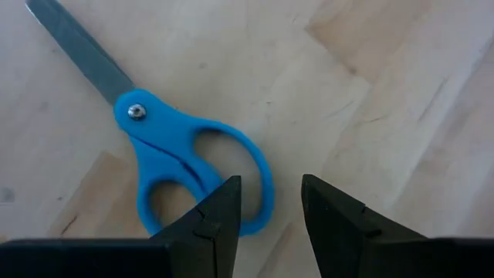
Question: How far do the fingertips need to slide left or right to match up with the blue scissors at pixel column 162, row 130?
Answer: Left by 4.4 centimetres.

